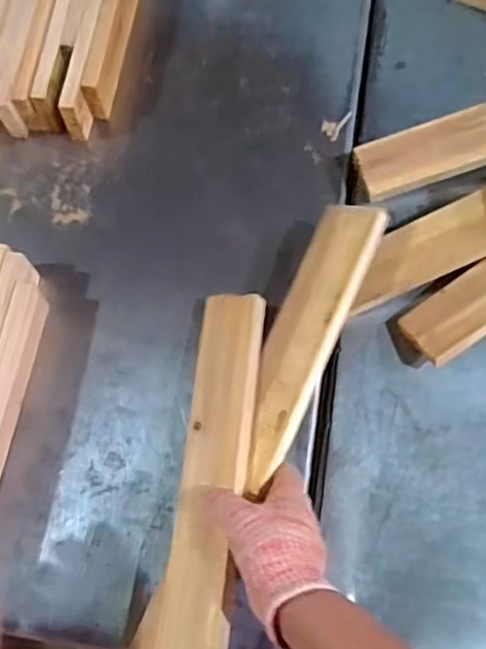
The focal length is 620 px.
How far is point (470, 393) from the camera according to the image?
63.2 centimetres

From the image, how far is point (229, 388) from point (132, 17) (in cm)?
50.6

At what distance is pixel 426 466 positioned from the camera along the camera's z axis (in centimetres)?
60.6

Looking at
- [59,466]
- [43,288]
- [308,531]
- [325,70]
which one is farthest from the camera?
[325,70]

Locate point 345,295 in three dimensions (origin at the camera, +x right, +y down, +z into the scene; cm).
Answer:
(9.4, -2.6, 59.9)

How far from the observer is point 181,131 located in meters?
0.76

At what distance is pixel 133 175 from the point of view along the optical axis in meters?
0.74

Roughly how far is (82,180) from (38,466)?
0.33 m

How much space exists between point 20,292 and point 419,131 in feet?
1.51

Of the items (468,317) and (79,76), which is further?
(79,76)

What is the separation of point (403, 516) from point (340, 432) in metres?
0.10

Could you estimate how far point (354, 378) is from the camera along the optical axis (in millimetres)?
635

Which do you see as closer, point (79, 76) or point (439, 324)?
point (439, 324)

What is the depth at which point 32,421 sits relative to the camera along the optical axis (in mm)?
641

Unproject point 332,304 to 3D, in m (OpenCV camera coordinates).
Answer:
(0.083, -0.017, 0.598)

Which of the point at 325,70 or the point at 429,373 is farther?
the point at 325,70

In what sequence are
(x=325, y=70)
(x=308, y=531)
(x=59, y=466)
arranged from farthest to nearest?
1. (x=325, y=70)
2. (x=59, y=466)
3. (x=308, y=531)

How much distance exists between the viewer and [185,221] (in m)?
0.72

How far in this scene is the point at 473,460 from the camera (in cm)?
61.0

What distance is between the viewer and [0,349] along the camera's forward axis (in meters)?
0.60

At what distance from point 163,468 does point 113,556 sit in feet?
0.32

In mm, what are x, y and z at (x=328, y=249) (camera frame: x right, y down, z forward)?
(82, -71, 628)
